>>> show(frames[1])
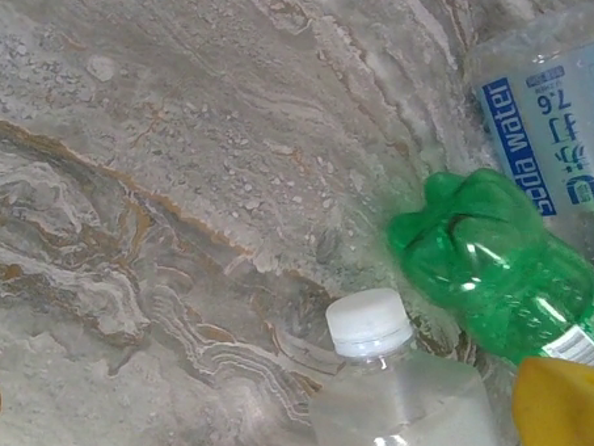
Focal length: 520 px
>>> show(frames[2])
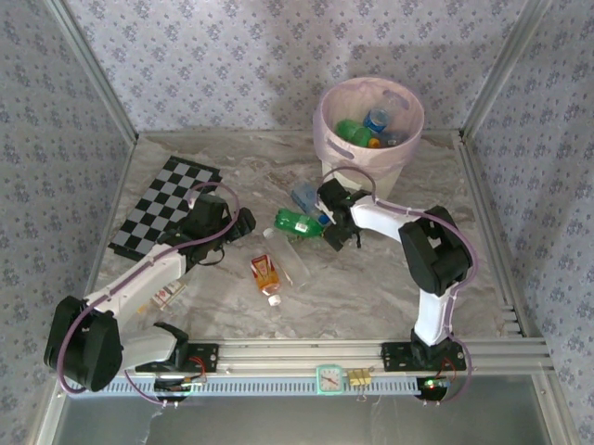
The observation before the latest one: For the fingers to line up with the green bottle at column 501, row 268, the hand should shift 10cm right.
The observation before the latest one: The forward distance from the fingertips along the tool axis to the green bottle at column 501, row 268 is 10cm.
